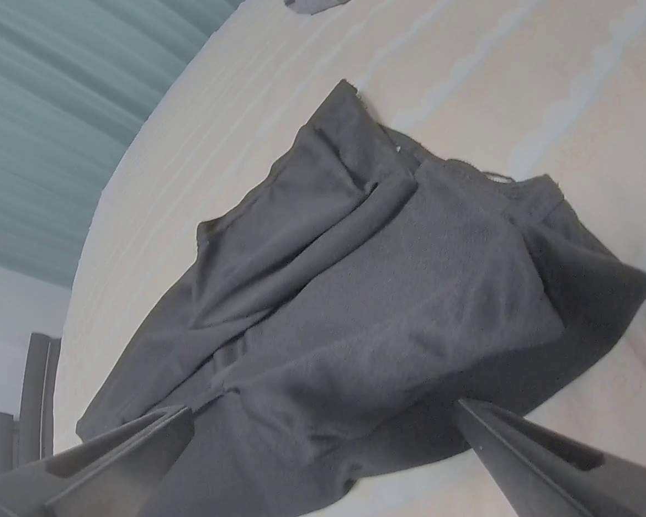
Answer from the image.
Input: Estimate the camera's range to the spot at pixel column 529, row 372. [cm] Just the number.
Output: 8.2
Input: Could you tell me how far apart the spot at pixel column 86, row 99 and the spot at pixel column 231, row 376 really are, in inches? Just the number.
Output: 69.6
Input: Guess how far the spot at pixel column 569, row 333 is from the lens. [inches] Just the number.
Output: 3.0
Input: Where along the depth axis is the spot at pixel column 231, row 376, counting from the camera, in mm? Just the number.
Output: 160
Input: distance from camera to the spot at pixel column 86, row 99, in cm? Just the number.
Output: 110.8
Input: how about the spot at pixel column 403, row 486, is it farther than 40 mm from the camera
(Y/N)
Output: Y
